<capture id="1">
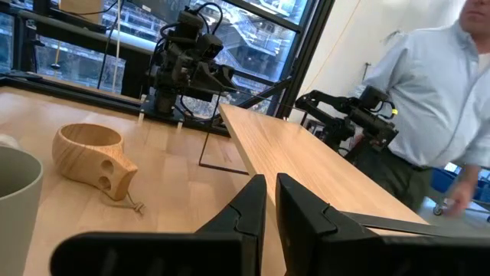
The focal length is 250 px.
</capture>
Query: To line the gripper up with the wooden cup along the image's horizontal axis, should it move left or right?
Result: left
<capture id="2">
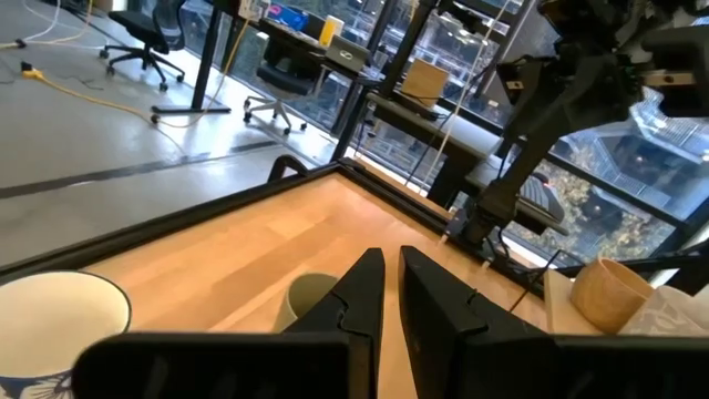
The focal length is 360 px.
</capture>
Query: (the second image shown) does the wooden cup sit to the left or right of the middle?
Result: right
